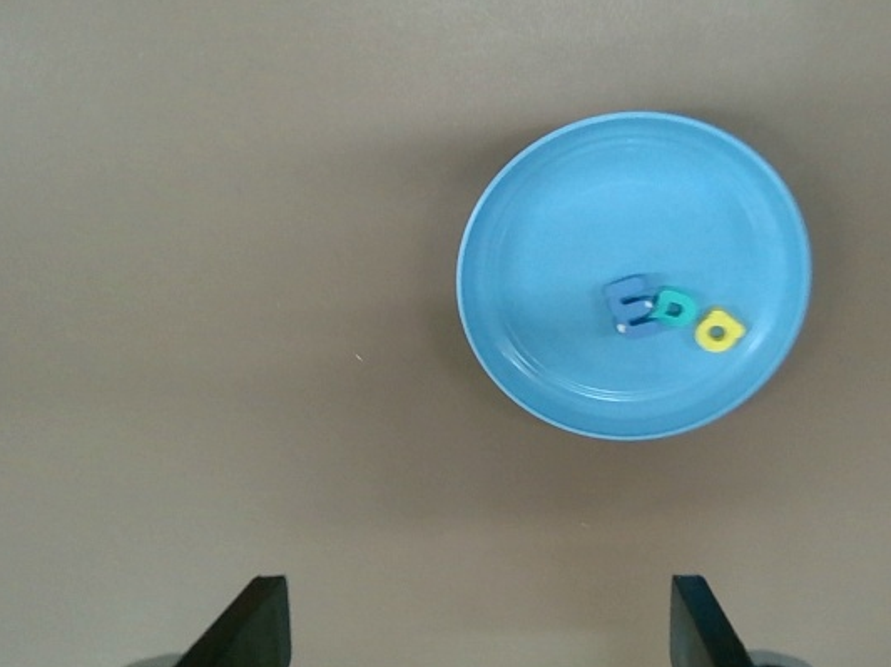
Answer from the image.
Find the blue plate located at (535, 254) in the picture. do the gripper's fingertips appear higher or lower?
lower

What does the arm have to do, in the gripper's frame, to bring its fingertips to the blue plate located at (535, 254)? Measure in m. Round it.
right by 0.02 meters, up by 0.10 meters and forward by 0.22 meters

